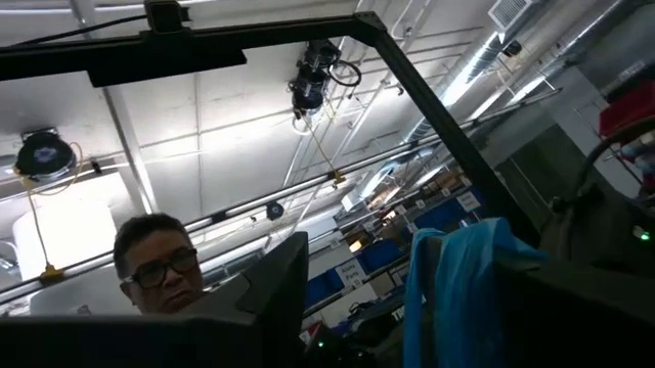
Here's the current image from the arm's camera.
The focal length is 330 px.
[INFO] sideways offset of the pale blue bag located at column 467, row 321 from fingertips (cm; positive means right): 1.9
